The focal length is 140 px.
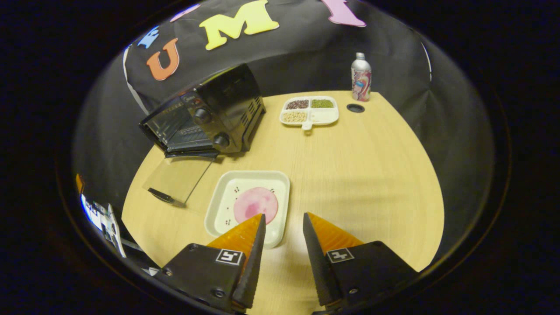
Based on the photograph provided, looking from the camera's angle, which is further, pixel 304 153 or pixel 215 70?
pixel 215 70

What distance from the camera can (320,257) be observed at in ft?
0.229

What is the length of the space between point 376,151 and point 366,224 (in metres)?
0.165

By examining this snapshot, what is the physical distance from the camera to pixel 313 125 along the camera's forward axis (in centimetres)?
33.0

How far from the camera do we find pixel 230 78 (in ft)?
0.829

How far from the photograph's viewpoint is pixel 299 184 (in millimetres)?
234

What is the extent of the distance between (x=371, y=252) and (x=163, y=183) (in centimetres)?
55.3

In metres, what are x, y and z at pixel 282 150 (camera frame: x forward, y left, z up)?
(0.298, -0.004, 0.026)

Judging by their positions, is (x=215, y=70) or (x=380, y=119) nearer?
(x=380, y=119)

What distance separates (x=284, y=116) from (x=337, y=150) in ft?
0.585

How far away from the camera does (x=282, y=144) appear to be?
1.017 ft

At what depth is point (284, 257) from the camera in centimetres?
15.6

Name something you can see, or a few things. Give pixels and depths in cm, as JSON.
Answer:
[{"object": "metal bottle", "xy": [362, 77], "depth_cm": 30.0}, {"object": "round pink food slice", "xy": [256, 204], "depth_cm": 22.5}, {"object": "wooden table", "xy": [372, 174], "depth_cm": 20.6}, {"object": "oven", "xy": [209, 115], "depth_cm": 22.5}, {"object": "white square plate", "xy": [223, 206], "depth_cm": 23.9}]

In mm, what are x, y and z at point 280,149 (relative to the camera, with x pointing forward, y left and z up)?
(302, 1, 28)

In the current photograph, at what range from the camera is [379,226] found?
0.476ft

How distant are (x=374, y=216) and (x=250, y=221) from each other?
0.177 m

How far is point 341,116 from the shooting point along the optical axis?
33.2 centimetres

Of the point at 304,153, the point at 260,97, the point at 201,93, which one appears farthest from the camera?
the point at 260,97
